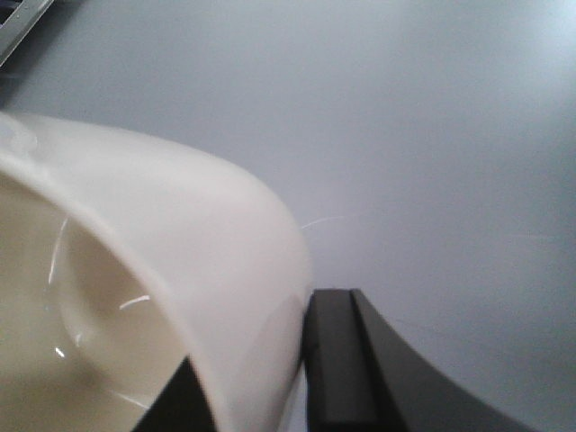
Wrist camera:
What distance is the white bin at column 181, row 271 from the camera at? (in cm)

Roughly 7.9 centimetres from the viewpoint.

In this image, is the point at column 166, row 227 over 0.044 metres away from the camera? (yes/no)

Yes

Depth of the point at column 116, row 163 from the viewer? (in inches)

The point at column 116, row 163 sits about 3.9 inches away.

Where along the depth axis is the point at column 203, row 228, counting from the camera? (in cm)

Looks like 9.2 centimetres.

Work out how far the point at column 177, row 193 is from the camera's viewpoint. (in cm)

Roughly 9.9 centimetres from the viewpoint.

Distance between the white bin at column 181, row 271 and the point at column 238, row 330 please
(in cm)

Around 1.6 centimetres, point to point.

